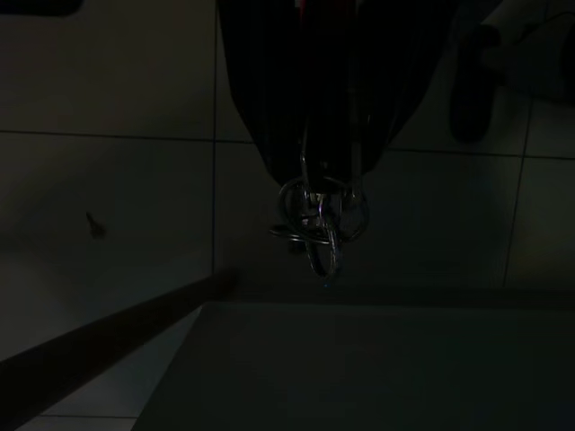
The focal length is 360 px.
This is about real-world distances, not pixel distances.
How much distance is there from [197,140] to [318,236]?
24.67 inches

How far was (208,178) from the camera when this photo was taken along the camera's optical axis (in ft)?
2.239

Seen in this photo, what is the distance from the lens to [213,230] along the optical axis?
69.9cm

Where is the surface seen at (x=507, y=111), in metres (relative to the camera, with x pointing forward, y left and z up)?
(0.642, -0.401, 0.199)

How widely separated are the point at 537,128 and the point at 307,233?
74.3 centimetres

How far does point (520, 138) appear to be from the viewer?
653mm

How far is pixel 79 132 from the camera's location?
0.679 metres

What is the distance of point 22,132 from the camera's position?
2.246 ft

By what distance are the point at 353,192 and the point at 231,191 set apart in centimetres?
62.3

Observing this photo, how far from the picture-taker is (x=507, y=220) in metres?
0.685

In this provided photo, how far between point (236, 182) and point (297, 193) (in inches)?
23.98

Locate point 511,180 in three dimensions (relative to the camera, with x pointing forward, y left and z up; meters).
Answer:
(0.669, -0.426, 0.078)

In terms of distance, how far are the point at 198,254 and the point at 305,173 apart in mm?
661

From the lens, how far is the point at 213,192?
0.687 meters

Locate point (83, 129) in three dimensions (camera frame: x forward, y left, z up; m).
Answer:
(0.678, 0.392, 0.176)

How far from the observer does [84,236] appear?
0.708m

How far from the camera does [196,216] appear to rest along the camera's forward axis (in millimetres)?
695
